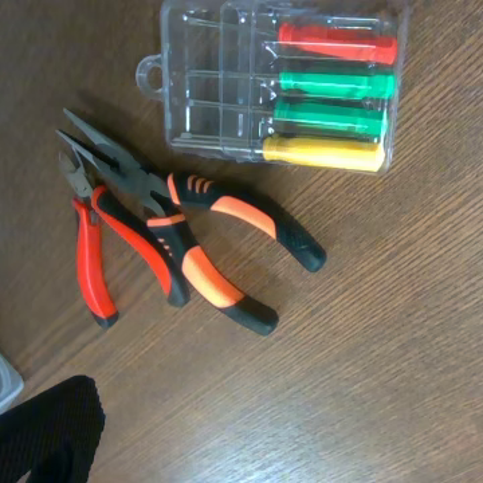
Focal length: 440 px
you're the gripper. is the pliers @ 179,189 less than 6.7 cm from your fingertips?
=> no
